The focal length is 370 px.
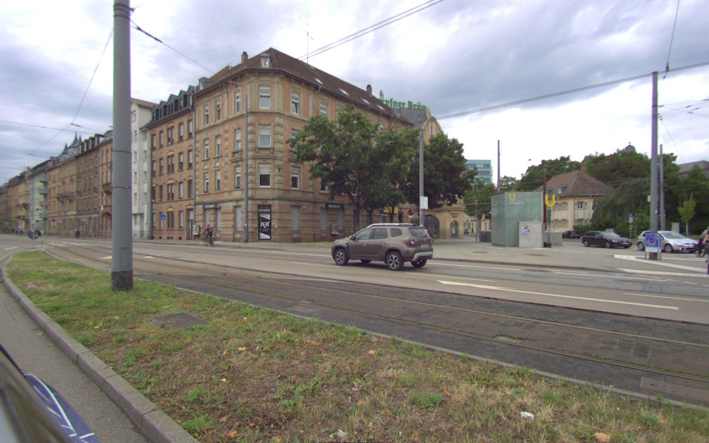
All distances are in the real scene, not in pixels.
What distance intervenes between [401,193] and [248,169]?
16.4 m

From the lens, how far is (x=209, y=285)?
9804mm

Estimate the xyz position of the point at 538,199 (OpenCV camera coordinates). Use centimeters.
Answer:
(1426, -150, 2778)

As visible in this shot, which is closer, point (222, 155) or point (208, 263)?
point (208, 263)

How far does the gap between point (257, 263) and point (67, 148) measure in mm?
85135

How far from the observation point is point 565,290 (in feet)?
29.2

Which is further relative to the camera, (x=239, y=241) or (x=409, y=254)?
(x=239, y=241)

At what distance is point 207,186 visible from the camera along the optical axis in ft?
130

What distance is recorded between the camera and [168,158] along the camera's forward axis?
4474 centimetres

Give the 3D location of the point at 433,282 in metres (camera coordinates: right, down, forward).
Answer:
(2.35, 1.68, 10.21)

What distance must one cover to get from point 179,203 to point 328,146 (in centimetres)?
2425

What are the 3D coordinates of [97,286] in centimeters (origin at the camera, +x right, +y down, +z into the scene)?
(-615, 157, 900)

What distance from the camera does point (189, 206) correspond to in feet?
134

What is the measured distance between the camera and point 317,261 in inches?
684

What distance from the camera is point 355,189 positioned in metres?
36.1

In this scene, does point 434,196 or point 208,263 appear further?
point 434,196

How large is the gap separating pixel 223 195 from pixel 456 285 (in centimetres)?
3083

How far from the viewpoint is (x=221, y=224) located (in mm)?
36606

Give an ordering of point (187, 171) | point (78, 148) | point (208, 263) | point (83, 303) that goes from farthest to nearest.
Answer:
1. point (78, 148)
2. point (187, 171)
3. point (208, 263)
4. point (83, 303)

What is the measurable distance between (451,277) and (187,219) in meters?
36.9

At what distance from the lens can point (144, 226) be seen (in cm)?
4906

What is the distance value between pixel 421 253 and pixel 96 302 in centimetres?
900

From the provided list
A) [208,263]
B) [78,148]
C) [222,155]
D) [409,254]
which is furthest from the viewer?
[78,148]
